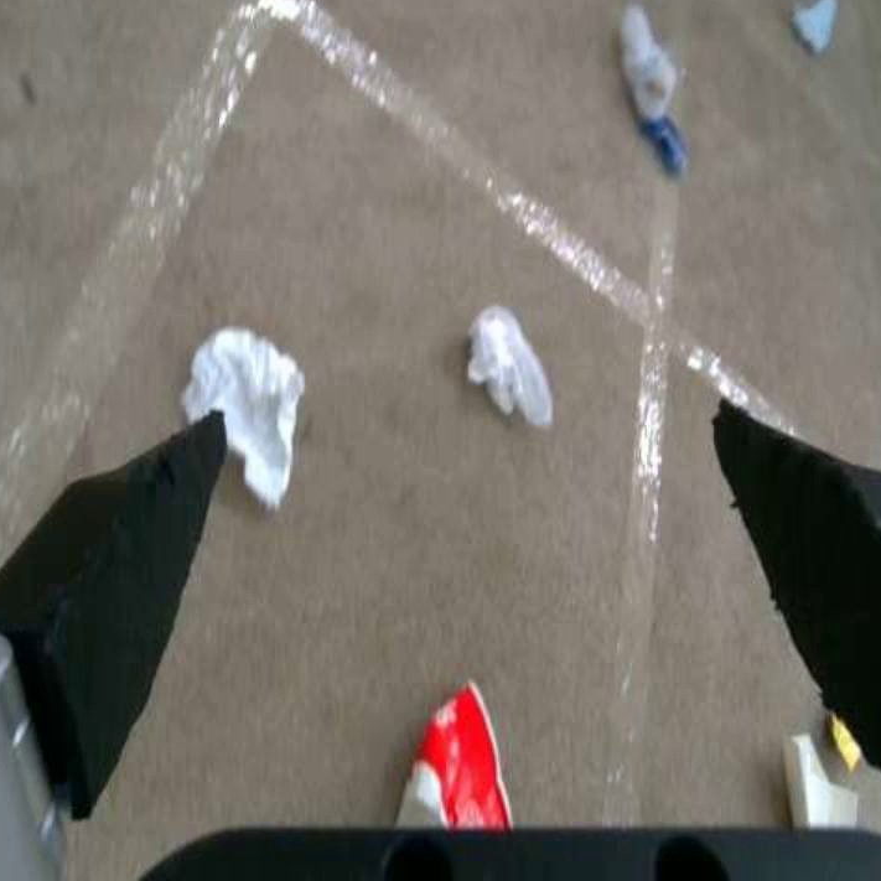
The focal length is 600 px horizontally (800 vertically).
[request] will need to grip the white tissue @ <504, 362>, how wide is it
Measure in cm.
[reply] 6 cm
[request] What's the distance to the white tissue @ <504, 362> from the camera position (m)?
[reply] 0.59 m
